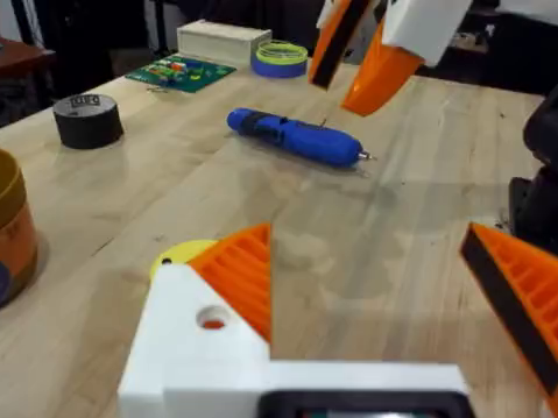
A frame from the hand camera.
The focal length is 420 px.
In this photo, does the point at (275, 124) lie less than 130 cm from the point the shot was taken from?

yes

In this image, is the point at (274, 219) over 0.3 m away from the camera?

yes

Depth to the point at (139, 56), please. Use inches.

The camera is 89.6 in from the point at (139, 56).

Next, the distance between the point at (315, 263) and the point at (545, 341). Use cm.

approx 25.8 cm

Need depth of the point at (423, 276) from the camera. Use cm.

The camera is 41.2 cm from the point at (423, 276).

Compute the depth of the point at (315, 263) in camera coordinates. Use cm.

Looks like 41.8 cm.

